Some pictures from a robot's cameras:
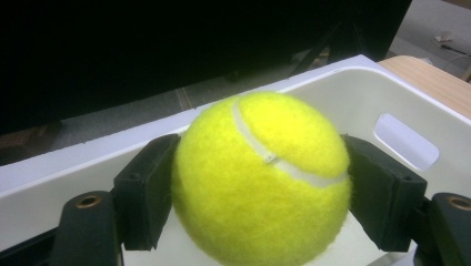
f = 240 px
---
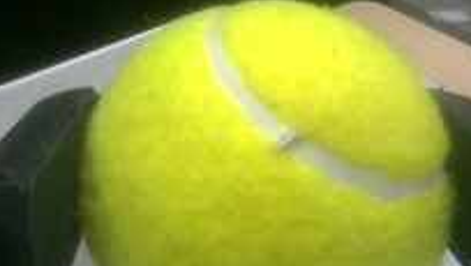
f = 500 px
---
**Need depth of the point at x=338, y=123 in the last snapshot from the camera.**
7.3 centimeters

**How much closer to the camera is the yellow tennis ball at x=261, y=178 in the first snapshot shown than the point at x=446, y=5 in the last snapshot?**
181.9 centimeters

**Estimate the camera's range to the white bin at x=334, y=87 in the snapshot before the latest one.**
16.2 centimeters

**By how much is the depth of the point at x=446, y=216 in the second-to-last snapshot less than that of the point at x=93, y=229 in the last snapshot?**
2.6 centimeters

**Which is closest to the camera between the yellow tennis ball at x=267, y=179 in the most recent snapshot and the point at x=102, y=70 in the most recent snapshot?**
the yellow tennis ball at x=267, y=179 in the most recent snapshot

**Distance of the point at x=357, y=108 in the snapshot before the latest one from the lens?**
17.1 centimeters

